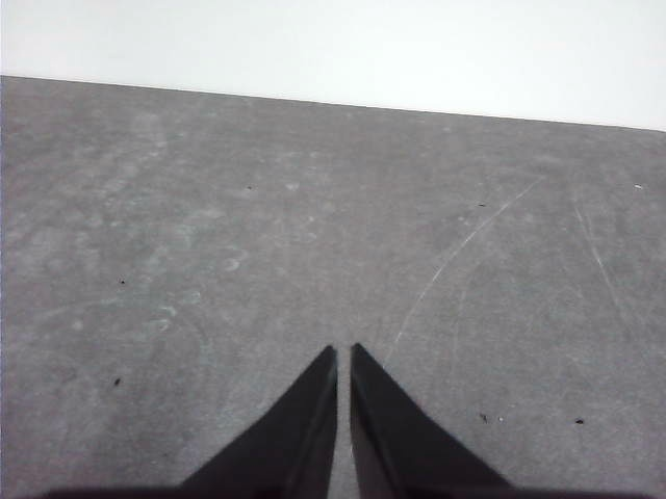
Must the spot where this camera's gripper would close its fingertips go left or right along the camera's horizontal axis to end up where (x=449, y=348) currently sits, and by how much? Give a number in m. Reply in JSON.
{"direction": "right", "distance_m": 0.067}

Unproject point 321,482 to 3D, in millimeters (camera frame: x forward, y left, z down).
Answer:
(96, 4, 48)

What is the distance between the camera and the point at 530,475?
23.1 cm

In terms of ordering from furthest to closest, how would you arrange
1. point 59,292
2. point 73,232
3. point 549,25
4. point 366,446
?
1. point 549,25
2. point 73,232
3. point 59,292
4. point 366,446

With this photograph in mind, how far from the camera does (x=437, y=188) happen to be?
490mm

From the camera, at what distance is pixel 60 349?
26.7 centimetres

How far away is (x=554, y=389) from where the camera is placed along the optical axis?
10.95 inches

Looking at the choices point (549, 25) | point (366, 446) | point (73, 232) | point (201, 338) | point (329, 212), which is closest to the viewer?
point (366, 446)

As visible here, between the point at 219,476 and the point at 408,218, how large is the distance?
0.378m

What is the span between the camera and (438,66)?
670 mm

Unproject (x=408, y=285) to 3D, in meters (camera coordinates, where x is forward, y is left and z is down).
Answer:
(0.350, -0.050, 0.028)

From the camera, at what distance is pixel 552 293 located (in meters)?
0.356

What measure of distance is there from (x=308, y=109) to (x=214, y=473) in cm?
64.8

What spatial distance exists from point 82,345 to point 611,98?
73.3 centimetres

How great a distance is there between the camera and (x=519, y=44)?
64.9 centimetres

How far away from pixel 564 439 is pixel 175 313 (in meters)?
0.238

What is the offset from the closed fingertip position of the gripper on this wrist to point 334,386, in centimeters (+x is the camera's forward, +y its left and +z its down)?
(-1.9, 0.3, 0.1)

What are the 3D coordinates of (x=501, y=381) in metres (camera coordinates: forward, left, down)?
(0.280, -0.095, 0.079)

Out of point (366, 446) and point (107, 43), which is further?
point (107, 43)

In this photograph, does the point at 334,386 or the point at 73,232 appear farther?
the point at 73,232

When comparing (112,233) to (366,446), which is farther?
(112,233)

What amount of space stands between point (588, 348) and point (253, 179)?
0.327m

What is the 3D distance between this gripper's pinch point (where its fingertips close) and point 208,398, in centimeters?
15.4

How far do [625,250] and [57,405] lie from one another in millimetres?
443

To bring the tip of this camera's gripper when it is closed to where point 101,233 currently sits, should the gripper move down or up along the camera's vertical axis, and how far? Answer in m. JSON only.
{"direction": "up", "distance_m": 0.041}

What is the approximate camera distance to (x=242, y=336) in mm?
291

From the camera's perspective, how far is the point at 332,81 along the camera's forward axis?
68.6 cm
